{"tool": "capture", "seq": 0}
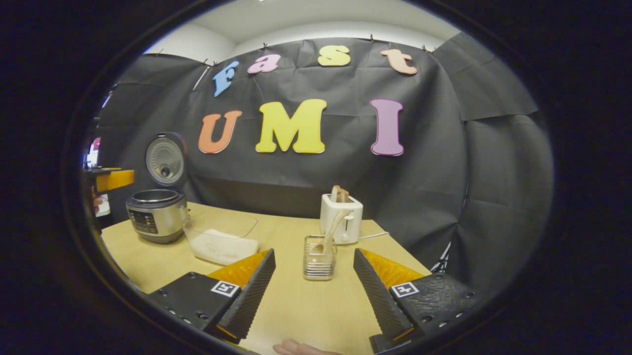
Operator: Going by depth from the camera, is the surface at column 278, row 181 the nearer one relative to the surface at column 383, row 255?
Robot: no
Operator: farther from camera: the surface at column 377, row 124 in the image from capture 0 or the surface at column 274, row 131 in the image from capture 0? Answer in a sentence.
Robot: Looking at the surface at column 377, row 124 in the image from capture 0 and the surface at column 274, row 131 in the image from capture 0, the one further back is the surface at column 274, row 131 in the image from capture 0.
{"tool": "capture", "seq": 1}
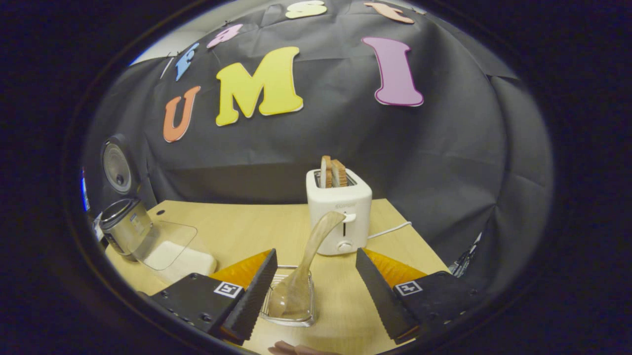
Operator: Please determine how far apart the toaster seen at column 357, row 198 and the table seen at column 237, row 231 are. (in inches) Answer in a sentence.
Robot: The segment joining the toaster seen at column 357, row 198 and the table seen at column 237, row 231 has a length of 13.9 in.
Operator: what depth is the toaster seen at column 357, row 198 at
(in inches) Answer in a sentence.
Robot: The camera sees the toaster seen at column 357, row 198 at a depth of 10.3 in.
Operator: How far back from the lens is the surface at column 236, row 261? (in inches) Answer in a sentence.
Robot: In this image, the depth of the surface at column 236, row 261 is roughly 12.0 in.
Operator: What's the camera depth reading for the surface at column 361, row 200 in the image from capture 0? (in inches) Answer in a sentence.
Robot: The surface at column 361, row 200 in the image from capture 0 appears at a camera distance of 28.9 in.
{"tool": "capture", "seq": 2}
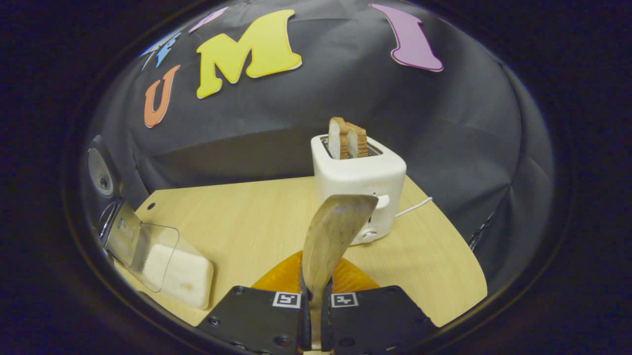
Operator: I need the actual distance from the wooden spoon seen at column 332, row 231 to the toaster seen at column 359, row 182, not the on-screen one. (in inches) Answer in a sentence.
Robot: The Euclidean distance from the wooden spoon seen at column 332, row 231 to the toaster seen at column 359, row 182 measures 4.6 in.
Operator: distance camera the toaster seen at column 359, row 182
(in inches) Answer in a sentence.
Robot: The toaster seen at column 359, row 182 sits 7.1 in from the camera.
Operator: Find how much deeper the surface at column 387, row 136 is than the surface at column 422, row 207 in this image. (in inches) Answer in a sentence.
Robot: With the surface at column 422, row 207 set to zero depth, the surface at column 387, row 136 sits at 2.4 in.
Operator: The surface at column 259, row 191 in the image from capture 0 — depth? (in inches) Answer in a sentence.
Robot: The picture puts the surface at column 259, row 191 in the image from capture 0 at a depth of 30.6 in.
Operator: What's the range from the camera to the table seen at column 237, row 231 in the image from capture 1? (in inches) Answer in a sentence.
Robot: The z-distance from the camera to the table seen at column 237, row 231 in the image from capture 1 is 16.6 in.
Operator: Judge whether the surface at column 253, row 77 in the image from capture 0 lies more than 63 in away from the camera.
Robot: no
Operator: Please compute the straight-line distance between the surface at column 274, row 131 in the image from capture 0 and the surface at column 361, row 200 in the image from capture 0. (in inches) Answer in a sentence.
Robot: From the surface at column 274, row 131 in the image from capture 0 to the surface at column 361, row 200 in the image from capture 0 it is 21.8 in.
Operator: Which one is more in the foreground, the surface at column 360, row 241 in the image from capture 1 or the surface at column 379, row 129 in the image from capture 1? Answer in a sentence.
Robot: Between the surface at column 360, row 241 in the image from capture 1 and the surface at column 379, row 129 in the image from capture 1, the lens is nearest to the surface at column 360, row 241 in the image from capture 1.
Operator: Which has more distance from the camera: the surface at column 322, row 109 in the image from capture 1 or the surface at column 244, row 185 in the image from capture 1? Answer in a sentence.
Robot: Between the surface at column 244, row 185 in the image from capture 1 and the surface at column 322, row 109 in the image from capture 1, the one lying at greater depth is the surface at column 244, row 185 in the image from capture 1.
